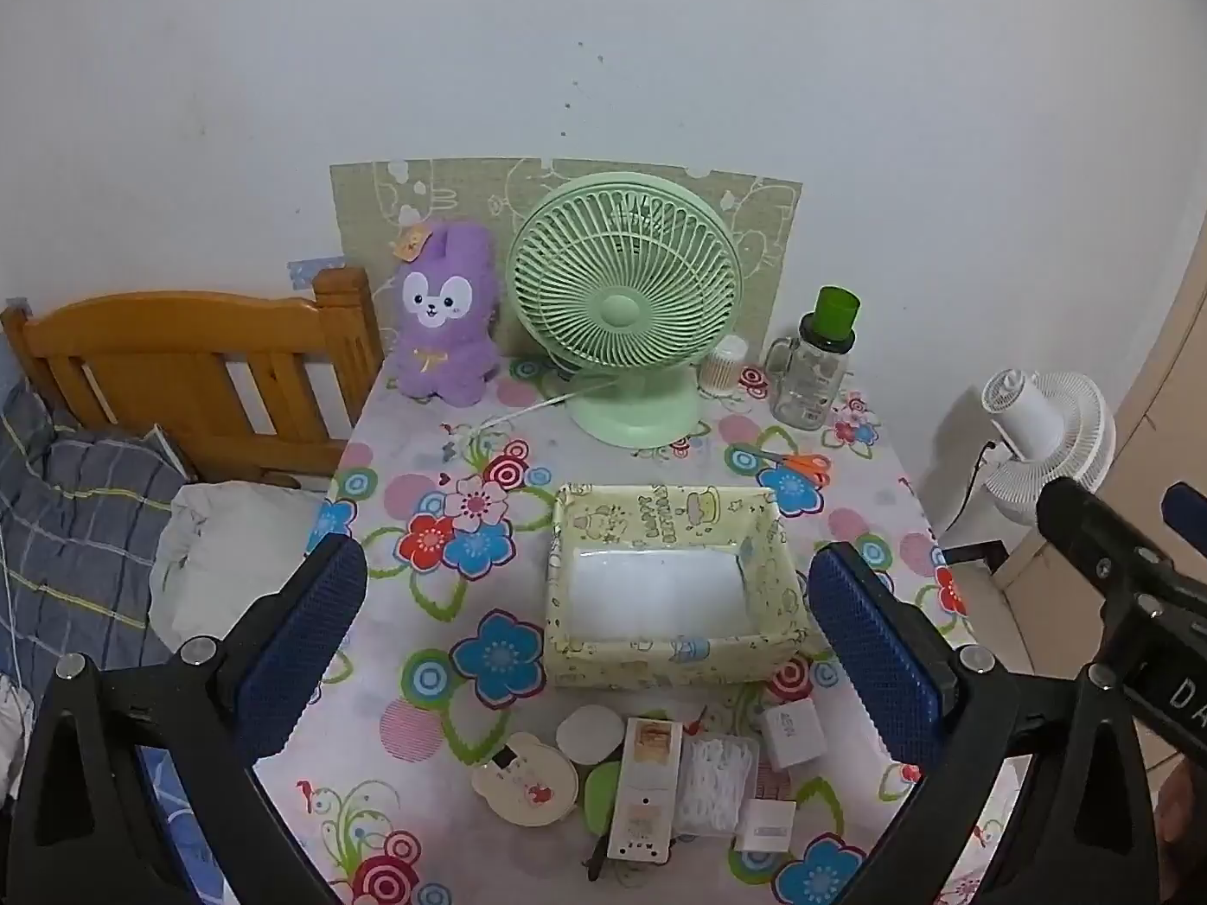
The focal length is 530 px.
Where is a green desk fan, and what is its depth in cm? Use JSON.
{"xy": [623, 275], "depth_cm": 44.3}
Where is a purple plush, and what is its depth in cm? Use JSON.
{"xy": [446, 290], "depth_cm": 61.4}
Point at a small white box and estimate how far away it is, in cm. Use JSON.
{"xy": [792, 727], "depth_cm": 34.7}
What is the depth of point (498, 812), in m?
0.305
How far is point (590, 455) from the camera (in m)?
0.621
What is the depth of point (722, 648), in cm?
34.2
